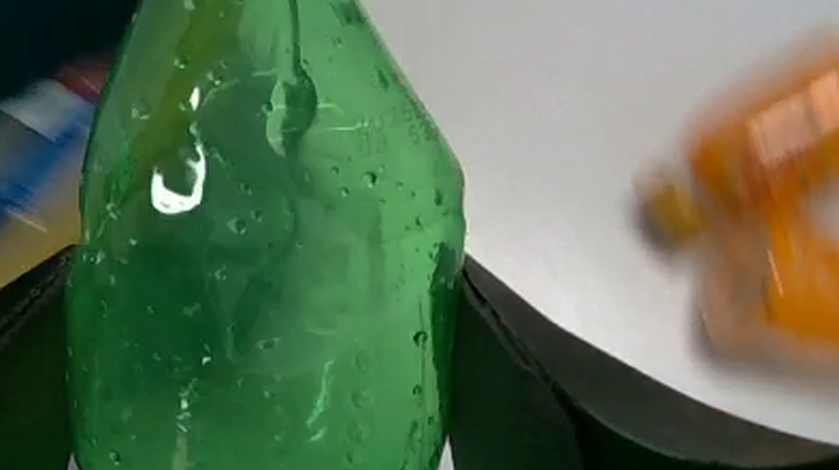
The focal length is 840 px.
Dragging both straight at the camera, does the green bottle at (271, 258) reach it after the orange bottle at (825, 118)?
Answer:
No
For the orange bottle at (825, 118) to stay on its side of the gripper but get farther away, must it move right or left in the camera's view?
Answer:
Right
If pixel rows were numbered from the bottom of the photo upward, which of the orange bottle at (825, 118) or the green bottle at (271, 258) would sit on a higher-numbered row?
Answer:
The orange bottle
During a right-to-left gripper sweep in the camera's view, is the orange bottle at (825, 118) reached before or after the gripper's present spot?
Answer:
Before
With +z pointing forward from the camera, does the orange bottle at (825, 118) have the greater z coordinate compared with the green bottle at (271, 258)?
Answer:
Yes
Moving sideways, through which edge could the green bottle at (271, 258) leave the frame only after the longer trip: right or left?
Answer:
Right
